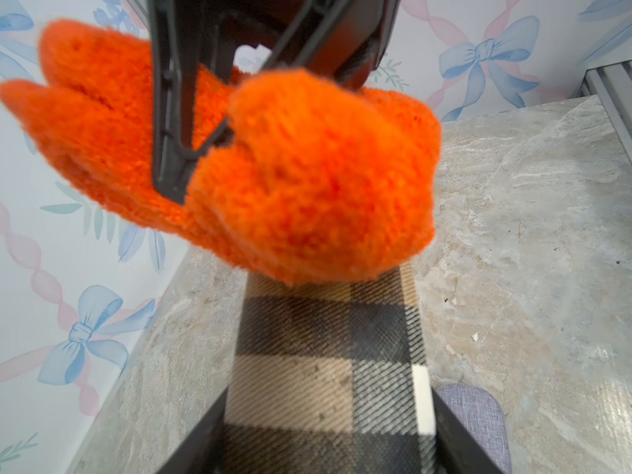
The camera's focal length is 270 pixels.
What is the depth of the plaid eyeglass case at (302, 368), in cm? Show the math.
Real span ≈ 5.5 cm
Edge pixels: (232, 368), (426, 368)
Span in pixels = 426 − 232 = 194 px
Distance = focal length × real span / span in pixels = 270 × 5.5 / 194 = 7.7 cm
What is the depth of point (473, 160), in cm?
42.7
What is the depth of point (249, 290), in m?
0.084
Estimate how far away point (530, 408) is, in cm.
24.7
